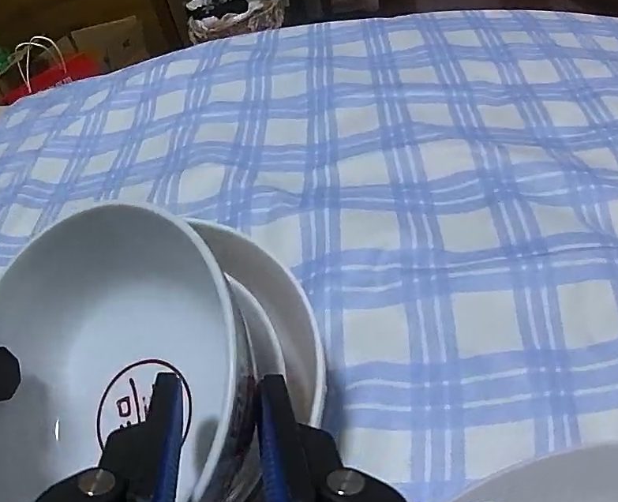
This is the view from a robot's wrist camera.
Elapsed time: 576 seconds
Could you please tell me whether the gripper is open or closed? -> It is partly open.
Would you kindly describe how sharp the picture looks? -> Slightly soft and grainy.
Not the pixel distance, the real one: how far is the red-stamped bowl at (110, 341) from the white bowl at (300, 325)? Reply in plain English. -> Looks like 63 millimetres.
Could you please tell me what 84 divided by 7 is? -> 12.
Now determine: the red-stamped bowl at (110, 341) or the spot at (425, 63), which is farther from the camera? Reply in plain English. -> The spot at (425, 63) sits farther back.
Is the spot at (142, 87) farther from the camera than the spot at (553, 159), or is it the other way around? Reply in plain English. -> It's the spot at (142, 87).
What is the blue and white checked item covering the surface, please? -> A tablecloth.
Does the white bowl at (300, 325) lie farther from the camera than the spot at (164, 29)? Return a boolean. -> false
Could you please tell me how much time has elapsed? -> 576 seconds.
